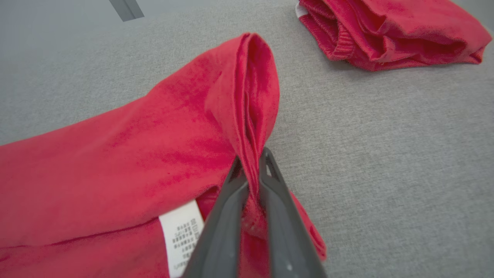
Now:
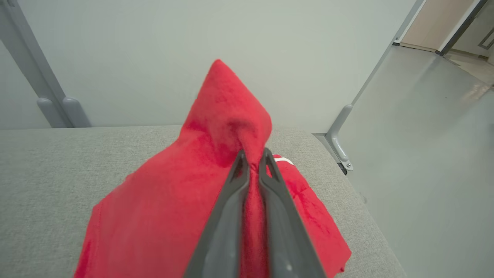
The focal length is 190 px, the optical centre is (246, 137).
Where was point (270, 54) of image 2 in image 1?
out of view
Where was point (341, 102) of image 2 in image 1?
out of view
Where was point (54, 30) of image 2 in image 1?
out of view
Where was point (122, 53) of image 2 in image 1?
out of view
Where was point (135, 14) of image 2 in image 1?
out of view
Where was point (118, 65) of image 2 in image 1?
out of view
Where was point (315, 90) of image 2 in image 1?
out of view
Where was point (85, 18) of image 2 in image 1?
out of view
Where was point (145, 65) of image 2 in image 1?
out of view
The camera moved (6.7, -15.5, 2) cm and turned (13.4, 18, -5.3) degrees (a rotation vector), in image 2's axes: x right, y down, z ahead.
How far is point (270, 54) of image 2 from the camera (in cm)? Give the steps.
Match in image 1: out of view, so can't triangulate
Depth by eye: about 55.3 cm
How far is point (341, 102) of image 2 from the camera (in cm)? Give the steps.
Match in image 1: out of view, so can't triangulate
Depth by eye: about 75.8 cm
